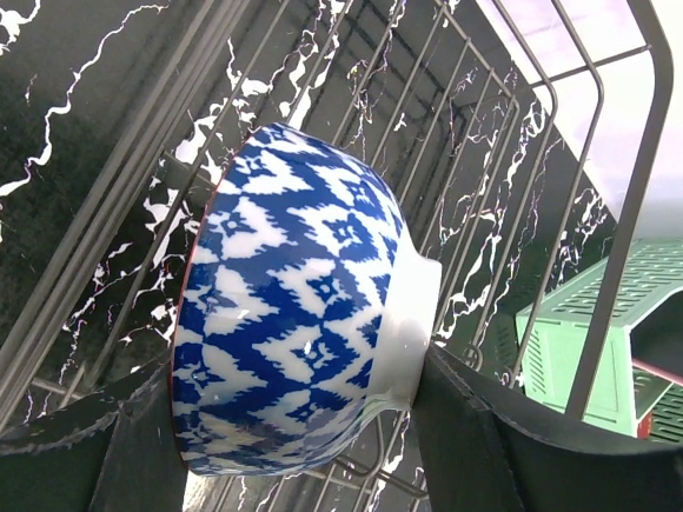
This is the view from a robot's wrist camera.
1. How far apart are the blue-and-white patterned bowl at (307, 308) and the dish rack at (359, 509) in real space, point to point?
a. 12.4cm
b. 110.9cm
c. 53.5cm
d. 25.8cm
d. 25.8cm
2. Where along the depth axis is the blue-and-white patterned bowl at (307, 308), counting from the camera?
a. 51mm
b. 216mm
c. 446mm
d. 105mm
d. 105mm
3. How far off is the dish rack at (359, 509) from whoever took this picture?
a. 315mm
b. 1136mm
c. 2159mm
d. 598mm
a. 315mm
